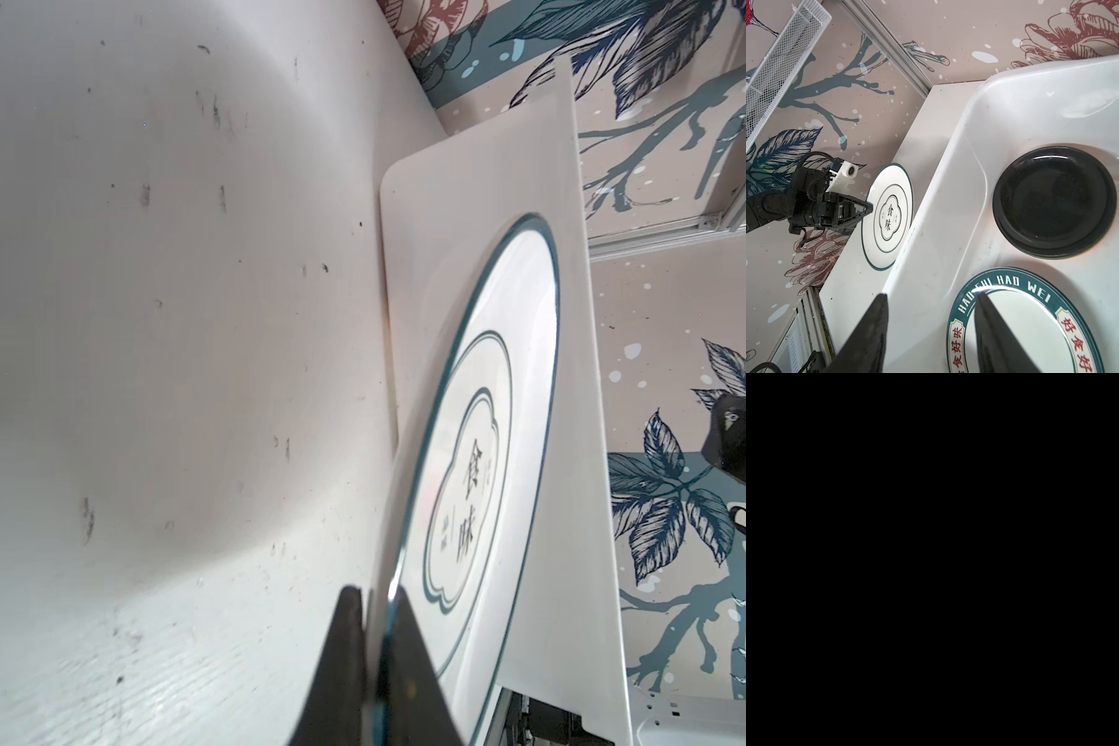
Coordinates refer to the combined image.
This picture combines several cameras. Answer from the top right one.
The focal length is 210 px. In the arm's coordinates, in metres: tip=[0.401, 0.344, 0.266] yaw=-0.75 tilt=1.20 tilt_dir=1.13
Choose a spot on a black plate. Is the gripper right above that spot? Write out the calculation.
Black plate: pixel (1053, 201)
Going straight down, the gripper lands at: (1054, 327)
Offset right in the picture ≈ 0.046 m
Offset up in the picture ≈ 0.136 m
Picture right, in the arm's axes = (cos(yaw), sin(yaw)) = (cos(-0.75), sin(-0.75)) = (0.732, -0.682)
Picture up, in the arm's axes = (-sin(yaw), cos(yaw)) = (0.682, 0.732)
Move = offset right × picture right + offset up × picture up = 0.046 × (0.732, -0.682) + 0.136 × (0.682, 0.732) = (0.126, 0.068) m
Goal = tip + move = (0.401, 0.344) + (0.126, 0.068) = (0.527, 0.412) m
Length of the move = √(0.126² + 0.068²) = 0.143 m
Lined up (within 0.02 m)? 0.143 ≥ 0.02, so no
